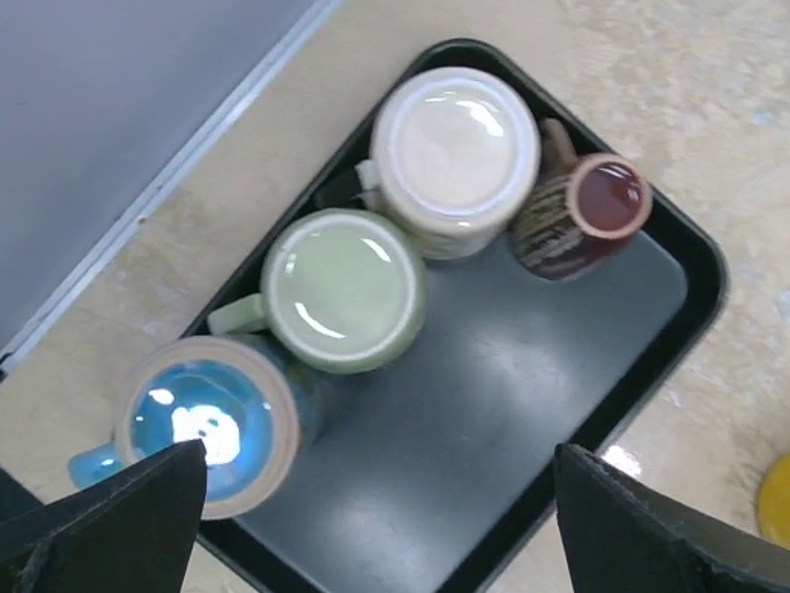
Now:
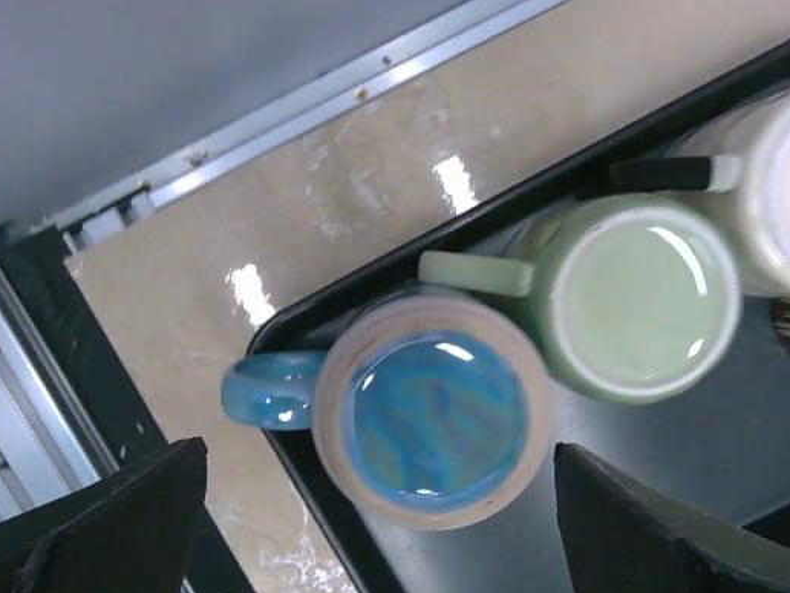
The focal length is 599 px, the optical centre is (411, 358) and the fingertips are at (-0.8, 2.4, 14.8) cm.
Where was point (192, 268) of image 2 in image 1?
[57, 398]
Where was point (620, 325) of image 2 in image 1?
[336, 310]
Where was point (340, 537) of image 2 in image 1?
[244, 566]
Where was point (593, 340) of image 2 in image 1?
[320, 330]
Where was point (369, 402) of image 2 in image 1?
[151, 433]
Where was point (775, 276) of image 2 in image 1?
[436, 230]
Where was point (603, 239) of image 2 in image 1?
[291, 256]
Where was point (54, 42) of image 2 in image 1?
out of view
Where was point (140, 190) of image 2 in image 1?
[5, 356]
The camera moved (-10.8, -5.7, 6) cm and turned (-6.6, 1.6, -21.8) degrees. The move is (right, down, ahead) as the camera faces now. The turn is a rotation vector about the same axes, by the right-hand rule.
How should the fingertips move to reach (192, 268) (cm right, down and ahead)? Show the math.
In image 1: (57, 398)
Lens distortion: small
Without the rotation = (57, 398) rotated by (6.6, -1.6, 21.8) degrees = (54, 189)
Parallax in x = 54 - 192 = -138 px
Pixels from centre = 54 - 411 = -357 px
Depth = (focal length · move right - pixels from centre · move ahead) / parallax = (599 · (-10.8) - (-357) · 6) / (-138) = (-6469.2 - (-2142)) / (-138) = -4327.2 / (-138) = 31.4 cm
Right of the camera = (x - centre x) · depth / focal length = (192 - 411) · 31.4 / 599 = -11.5 cm
Down from the camera = (y - centre y) · depth / focal length = (268 - 358) · 31.4 / 599 = -4.7 cm
From the fingertips = (right, down, depth) - fingertips = (-11.5, -4.7, 31.4) - (-0.8, 2.4, 14.8) = (-10.7, -7.1, 16.6) cm
Between the fingers? no
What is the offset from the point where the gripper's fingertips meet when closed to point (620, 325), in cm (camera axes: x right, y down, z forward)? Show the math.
In image 1: (336, 310)
Lens distortion: small
Without the rotation = (336, 310) rotated by (6.6, -1.6, 21.8) degrees = (355, 213)
Parallax in x = 355 - 620 = -265 px
Pixels from centre = 355 - 411 = -56 px
Depth = (focal length · move right - pixels from centre · move ahead) / parallax = (599 · (-10.8) - (-56) · 6) / (-265) = (-6469.2 - (-336)) / (-265) = -6133.2 / (-265) = 23.1 cm
Right of the camera = (x - centre x) · depth / focal length = (620 - 411) · 23.1 / 599 = 8.1 cm
Down from the camera = (y - centre y) · depth / focal length = (325 - 358) · 23.1 / 599 = -1.3 cm
From the fingertips = (right, down, depth) - fingertips = (8.1, -1.3, 23.1) - (-0.8, 2.4, 14.8) = (8.9, -3.7, 8.3) cm
Between the fingers? no
